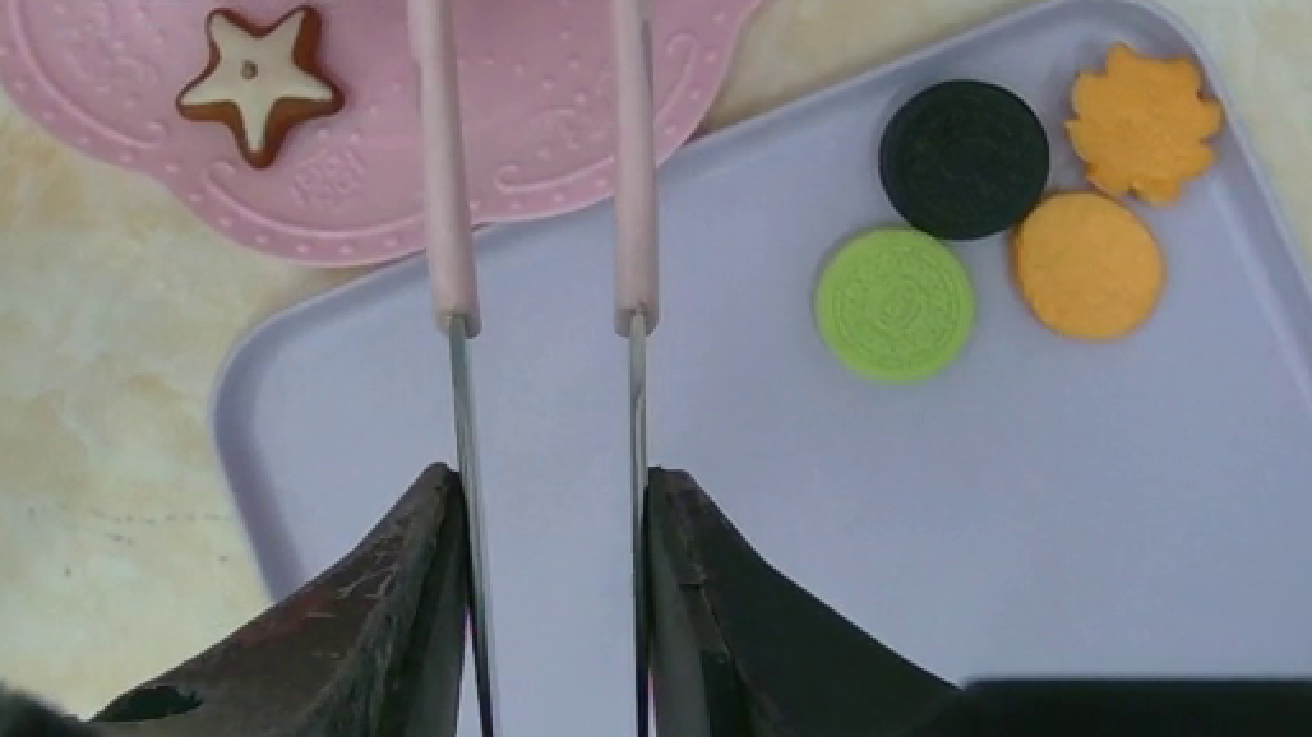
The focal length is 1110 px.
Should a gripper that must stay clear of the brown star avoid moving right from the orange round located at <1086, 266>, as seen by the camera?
No.

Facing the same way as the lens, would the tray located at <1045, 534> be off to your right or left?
Right.

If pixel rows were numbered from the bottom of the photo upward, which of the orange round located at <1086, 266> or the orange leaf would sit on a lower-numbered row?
The orange round.

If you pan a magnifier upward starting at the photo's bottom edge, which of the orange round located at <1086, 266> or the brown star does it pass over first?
The orange round.

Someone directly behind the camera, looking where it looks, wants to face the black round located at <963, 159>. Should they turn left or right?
Right.

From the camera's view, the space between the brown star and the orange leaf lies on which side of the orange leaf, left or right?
Left.

